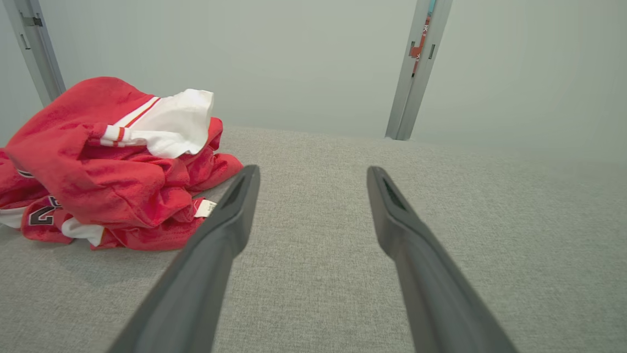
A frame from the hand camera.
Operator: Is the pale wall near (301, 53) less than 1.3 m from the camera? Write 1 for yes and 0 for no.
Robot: 1
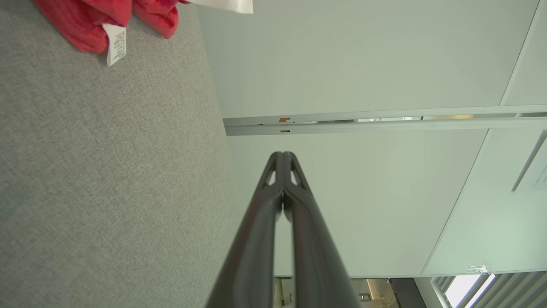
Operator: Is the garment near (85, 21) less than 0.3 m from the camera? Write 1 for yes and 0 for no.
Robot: 1
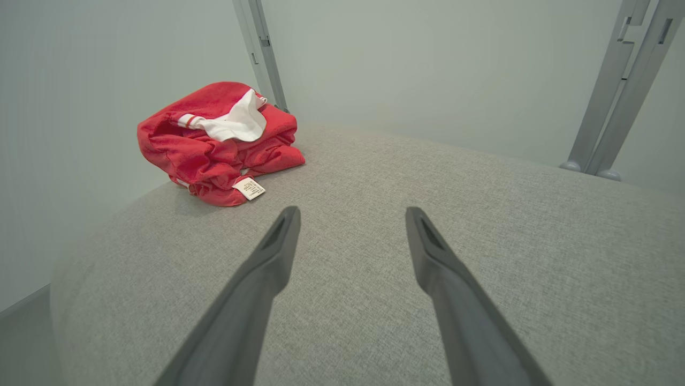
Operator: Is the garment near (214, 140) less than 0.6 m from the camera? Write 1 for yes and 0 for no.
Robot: 1
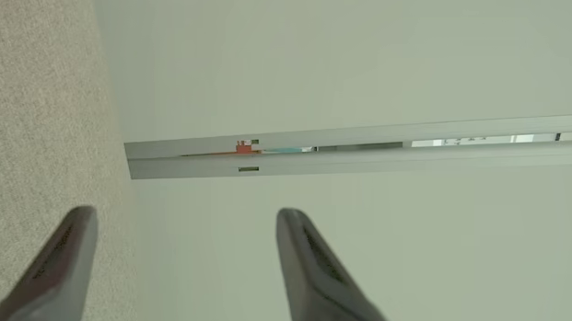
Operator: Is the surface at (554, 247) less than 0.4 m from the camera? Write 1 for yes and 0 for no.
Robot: 0
